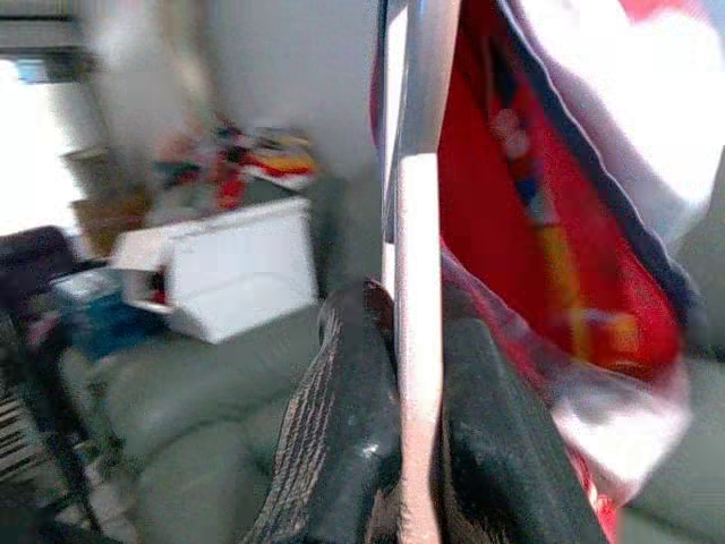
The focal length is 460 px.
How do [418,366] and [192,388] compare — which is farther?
[192,388]

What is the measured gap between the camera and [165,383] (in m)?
0.911

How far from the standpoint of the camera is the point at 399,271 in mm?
67

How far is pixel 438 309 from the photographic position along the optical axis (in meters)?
0.066

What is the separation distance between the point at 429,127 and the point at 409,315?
0.029 meters

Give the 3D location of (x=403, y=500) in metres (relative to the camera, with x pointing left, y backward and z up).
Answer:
(-0.006, -0.062, -0.031)

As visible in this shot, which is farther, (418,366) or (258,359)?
(258,359)

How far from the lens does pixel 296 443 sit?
0.192ft

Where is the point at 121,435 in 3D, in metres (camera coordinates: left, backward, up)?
(0.461, -0.868, -0.318)

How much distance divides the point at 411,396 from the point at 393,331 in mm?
13

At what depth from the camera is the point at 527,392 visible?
63mm

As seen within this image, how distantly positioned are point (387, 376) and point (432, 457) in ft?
0.040

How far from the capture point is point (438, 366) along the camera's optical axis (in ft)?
0.211

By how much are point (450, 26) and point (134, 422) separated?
976mm

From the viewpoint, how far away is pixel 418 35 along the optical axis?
6.7 centimetres

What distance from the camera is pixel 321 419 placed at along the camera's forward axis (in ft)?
0.193

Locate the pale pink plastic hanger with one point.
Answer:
(418,261)
